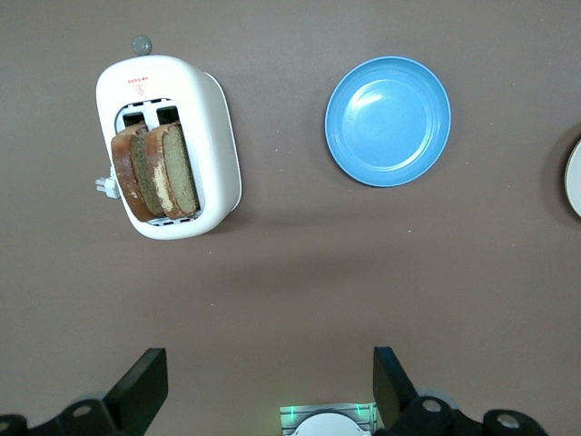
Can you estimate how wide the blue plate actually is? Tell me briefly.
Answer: That'd be about 19.6 cm.
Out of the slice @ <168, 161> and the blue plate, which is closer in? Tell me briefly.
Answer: That would be the slice.
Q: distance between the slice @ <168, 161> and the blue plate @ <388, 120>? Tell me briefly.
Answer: I'd say 35.5 cm.
